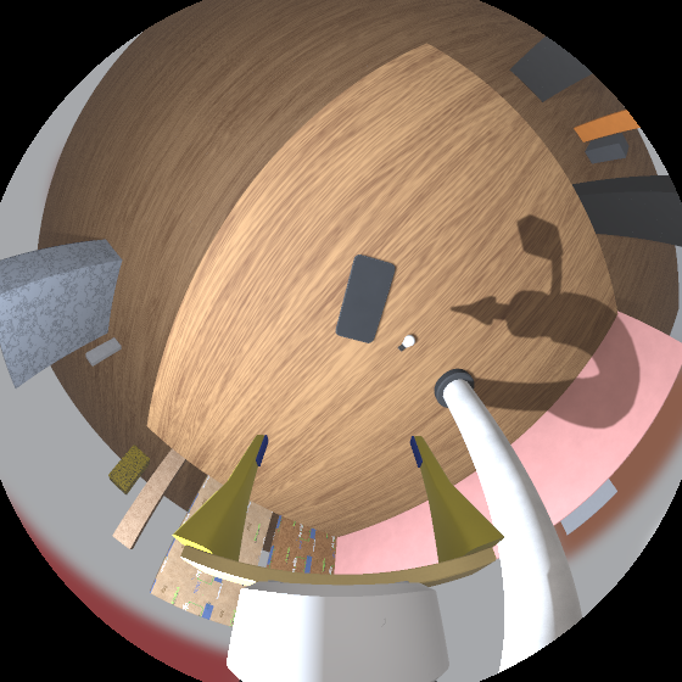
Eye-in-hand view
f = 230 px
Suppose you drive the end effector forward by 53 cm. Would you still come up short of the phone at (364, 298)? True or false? False.
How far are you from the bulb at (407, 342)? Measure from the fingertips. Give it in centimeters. 31.7 cm.
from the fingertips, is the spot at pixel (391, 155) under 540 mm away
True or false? True.
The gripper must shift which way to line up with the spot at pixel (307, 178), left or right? Left.
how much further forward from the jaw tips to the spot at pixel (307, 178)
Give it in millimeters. 312 mm.
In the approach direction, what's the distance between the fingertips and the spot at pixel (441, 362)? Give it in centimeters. 30.3 cm.
